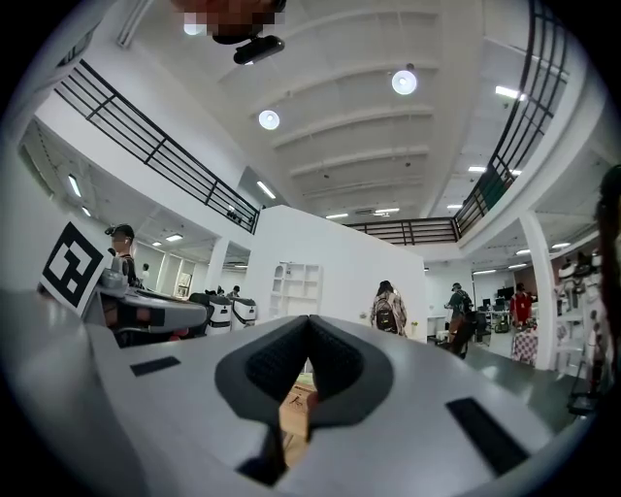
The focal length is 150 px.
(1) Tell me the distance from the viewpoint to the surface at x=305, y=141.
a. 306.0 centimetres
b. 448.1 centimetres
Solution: b
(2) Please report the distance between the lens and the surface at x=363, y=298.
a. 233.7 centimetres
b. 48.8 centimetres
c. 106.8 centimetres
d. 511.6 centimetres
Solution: a
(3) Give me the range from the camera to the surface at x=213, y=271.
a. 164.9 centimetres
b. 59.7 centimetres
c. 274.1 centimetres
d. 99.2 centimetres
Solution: c
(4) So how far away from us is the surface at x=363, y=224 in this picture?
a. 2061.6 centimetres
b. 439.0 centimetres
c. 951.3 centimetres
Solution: b
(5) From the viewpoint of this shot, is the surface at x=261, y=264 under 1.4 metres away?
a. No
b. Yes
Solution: a
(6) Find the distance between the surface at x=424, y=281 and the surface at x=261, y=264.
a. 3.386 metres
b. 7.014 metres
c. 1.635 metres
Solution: a
